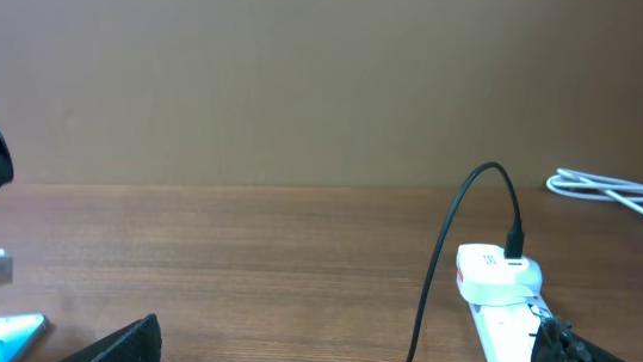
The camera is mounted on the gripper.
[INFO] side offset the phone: Left: 28.9 cm.
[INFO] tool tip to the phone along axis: 18.5 cm.
